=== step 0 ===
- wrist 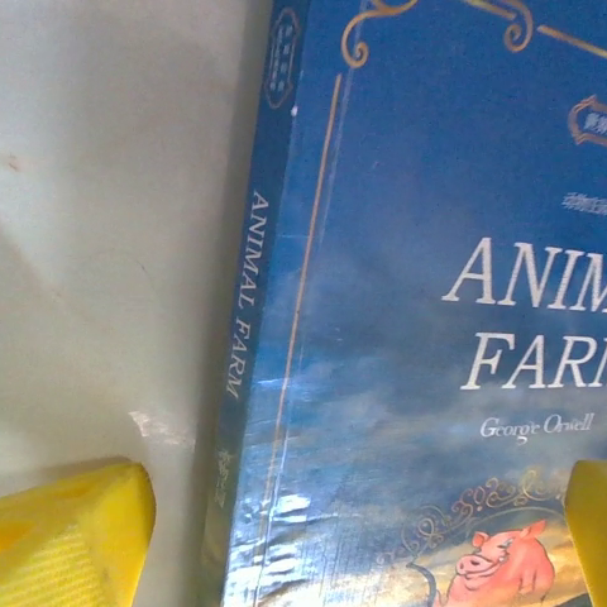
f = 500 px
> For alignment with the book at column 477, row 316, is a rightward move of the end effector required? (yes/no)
Yes
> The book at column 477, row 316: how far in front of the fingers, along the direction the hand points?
1.5 centimetres
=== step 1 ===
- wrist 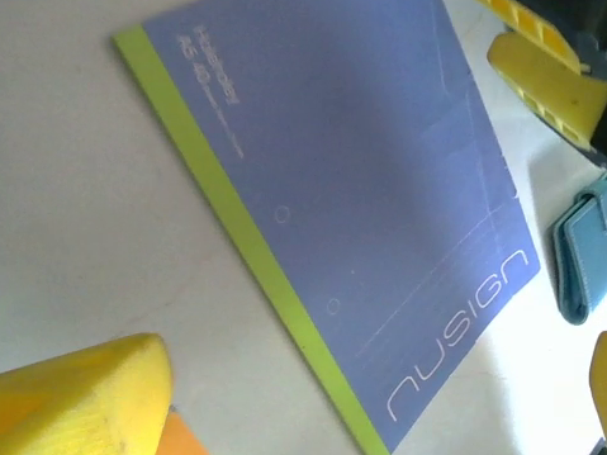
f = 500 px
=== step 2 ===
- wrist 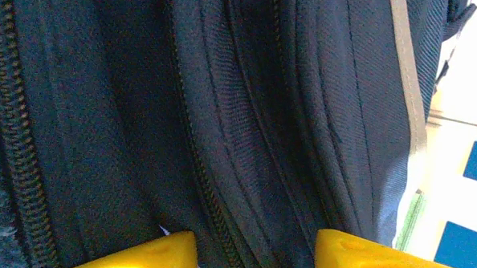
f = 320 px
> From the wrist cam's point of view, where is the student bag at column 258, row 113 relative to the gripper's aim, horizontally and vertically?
0.1 centimetres right, then 3.8 centimetres up
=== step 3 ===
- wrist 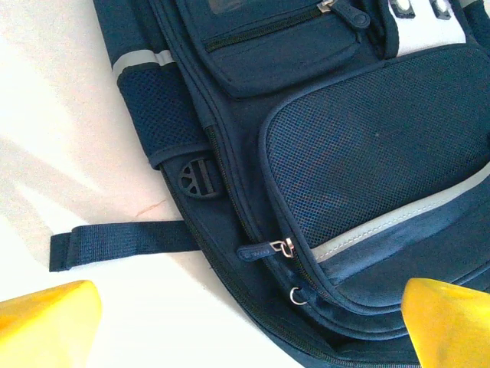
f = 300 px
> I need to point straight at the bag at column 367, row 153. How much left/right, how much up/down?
8.2 centimetres right, then 0.1 centimetres up
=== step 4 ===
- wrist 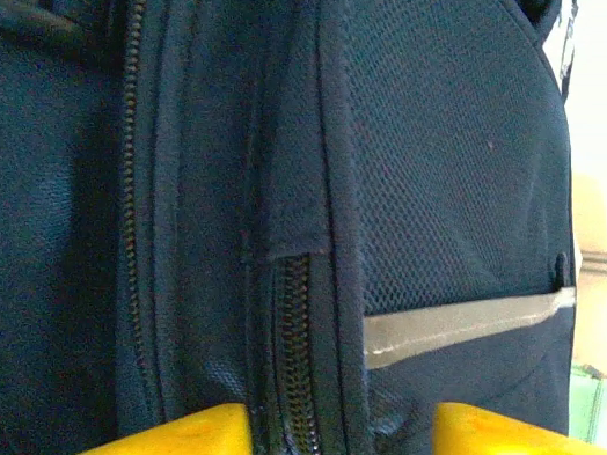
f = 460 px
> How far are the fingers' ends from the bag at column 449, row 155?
8.0 centimetres
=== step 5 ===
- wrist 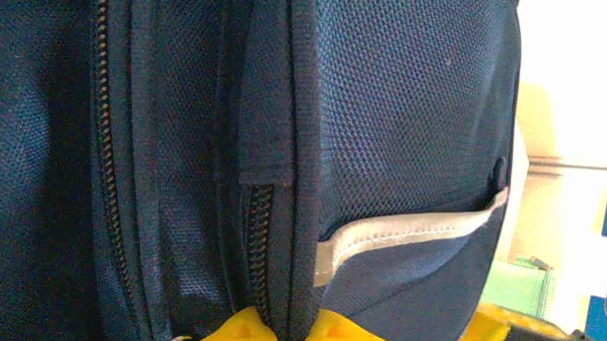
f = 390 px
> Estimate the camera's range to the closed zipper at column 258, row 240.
8.5 centimetres
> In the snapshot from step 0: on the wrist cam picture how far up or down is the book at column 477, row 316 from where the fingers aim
2.8 centimetres up
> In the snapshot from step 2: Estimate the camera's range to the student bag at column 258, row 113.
8.8 centimetres
